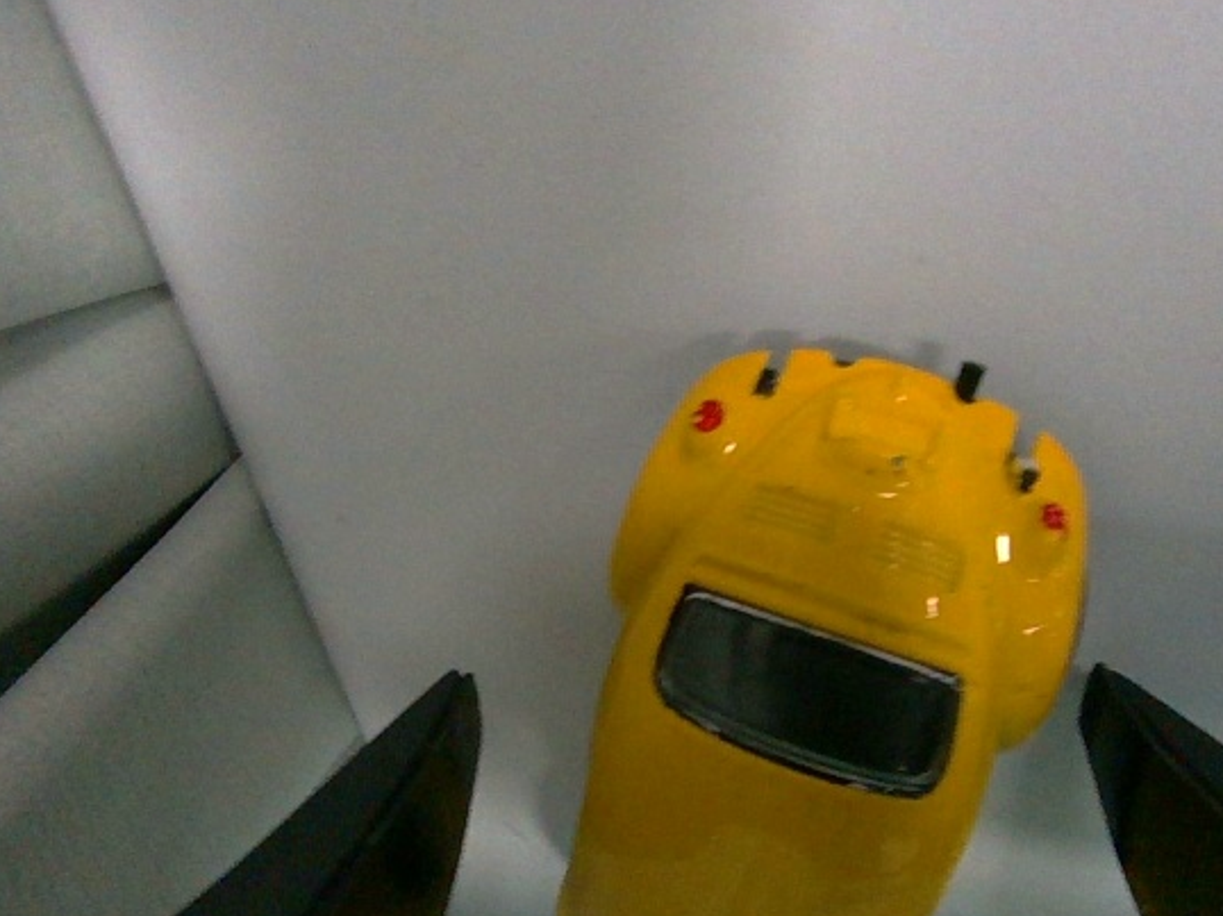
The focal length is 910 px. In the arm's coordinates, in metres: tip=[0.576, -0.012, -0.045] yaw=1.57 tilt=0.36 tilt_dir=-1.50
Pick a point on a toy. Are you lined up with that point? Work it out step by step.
Toy: at (849, 576)
Where the gripper would land: (763, 676)
Gap right in the picture ≈ 0.009 m
Gap up in the picture ≈ 0.023 m
Picture right, in the arm's axes = (cos(yaw), sin(yaw)) = (cos(1.57), sin(1.57)) = (0.001, 1.000)
Picture up, in the arm's axes = (-sin(yaw), cos(yaw)) = (-1.000, 0.001)
Move = gap right × picture right + gap up × picture up = 0.009 × (0.001, 1.000) + 0.023 × (-1.000, 0.001) = (-0.023, 0.009) m
Target = tip + move = (0.576, -0.012) + (-0.023, 0.009) = (0.553, -0.003) m
Length of the move = √((-0.023)² + 0.009²) = 0.025 m
Lined up (within 0.02 m)? 0.025 ≥ 0.02, so no
